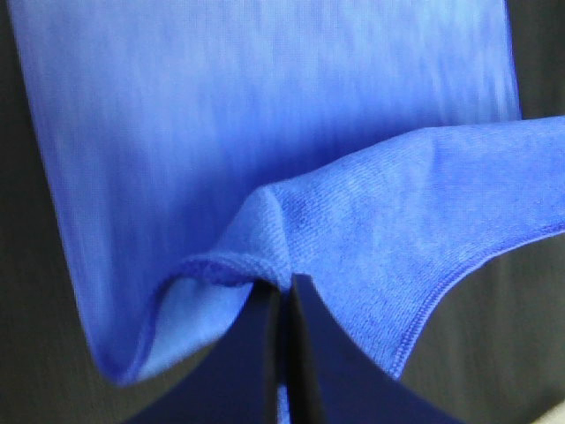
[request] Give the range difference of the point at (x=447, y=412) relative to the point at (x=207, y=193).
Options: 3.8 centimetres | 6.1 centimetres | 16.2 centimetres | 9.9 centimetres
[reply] 9.9 centimetres
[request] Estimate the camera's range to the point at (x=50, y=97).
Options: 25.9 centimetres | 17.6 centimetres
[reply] 17.6 centimetres
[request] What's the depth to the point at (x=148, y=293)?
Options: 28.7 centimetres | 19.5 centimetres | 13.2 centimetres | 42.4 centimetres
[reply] 19.5 centimetres
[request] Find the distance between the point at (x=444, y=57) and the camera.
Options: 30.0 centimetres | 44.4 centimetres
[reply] 30.0 centimetres
